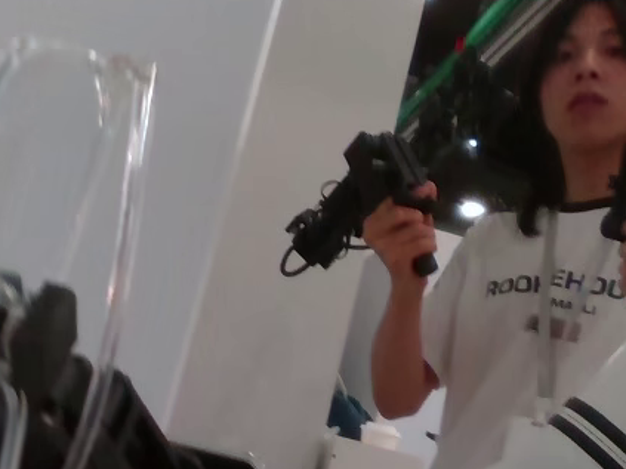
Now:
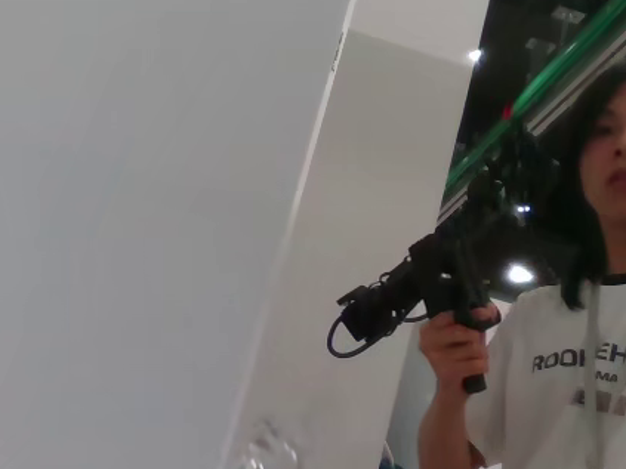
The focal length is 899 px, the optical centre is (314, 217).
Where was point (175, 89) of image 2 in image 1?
[112, 10]
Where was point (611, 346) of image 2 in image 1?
[567, 274]
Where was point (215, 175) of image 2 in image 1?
[156, 102]
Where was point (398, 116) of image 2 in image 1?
[350, 45]
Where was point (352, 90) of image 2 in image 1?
[303, 19]
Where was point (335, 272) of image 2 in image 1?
[286, 206]
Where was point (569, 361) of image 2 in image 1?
[523, 287]
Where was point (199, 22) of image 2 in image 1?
out of view
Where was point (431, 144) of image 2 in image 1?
[383, 74]
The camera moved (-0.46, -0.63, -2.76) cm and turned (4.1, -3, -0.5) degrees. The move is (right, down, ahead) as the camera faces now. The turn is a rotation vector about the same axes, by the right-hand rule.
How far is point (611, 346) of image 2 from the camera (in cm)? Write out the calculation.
Same point in image 1: (567, 274)
Lens distortion: small
With the camera's turn undone = (567, 274) rotated by (-4.1, 3, 0.5) degrees = (620, 343)
Disparity in x = 620 − 611 = 9 px, too small to triangulate
Estimated depth ≈ 104.8 cm
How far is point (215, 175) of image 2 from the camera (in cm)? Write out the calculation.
Same point in image 1: (156, 102)
Lens distortion: small
With the camera's turn undone = (156, 102) rotated by (-4.1, 3, 0.5) degrees = (206, 166)
Disparity in x = 206 − 215 = -9 px, too small to triangulate
Estimated depth ≈ 82.3 cm
